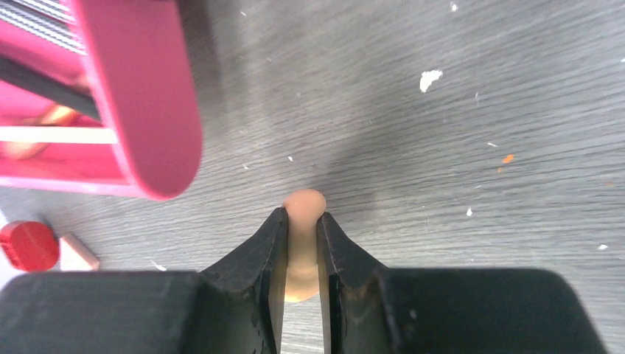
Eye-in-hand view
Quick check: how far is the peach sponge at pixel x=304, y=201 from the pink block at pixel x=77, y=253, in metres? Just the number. 0.342
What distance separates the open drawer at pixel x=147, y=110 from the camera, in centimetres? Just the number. 11.8
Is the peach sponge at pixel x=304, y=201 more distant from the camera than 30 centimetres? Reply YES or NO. NO
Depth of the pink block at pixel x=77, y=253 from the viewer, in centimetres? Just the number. 35.4
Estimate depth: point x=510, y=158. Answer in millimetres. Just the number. 131
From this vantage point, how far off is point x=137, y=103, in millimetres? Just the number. 114
